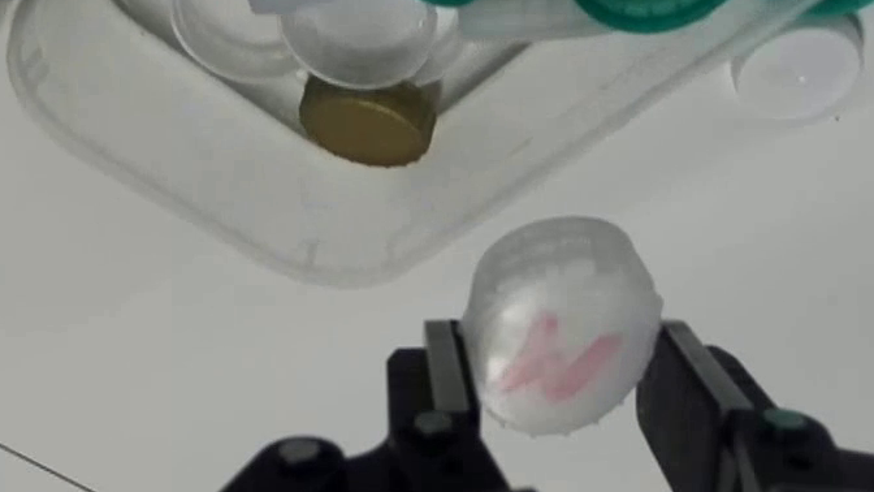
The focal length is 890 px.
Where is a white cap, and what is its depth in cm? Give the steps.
Location: (553, 392)
Opposite edges: (541, 220), (586, 425)
Size in pixels = sqrt((586 - 541)^2 + (425 - 220)^2) = 210 px
True size: about 4.0 cm
Depth = focal length * true size / size in pixels = 890 * 4.0 / 210 = 17.0 cm
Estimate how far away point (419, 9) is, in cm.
22.1
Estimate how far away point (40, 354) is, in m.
0.41
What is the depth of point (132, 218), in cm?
32.5
